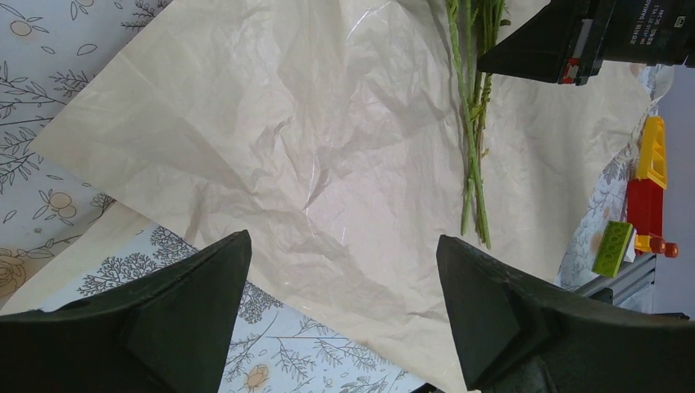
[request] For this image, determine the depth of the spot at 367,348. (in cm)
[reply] approx. 33.9 cm
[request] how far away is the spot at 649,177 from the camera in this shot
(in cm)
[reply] approx. 60.7 cm
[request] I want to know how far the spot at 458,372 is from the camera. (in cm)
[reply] approx. 41.0 cm
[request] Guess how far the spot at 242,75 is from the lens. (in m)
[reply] approx. 0.234 m
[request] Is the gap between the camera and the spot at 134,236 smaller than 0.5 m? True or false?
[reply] true
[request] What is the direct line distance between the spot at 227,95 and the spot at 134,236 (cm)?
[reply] approx. 11.2 cm
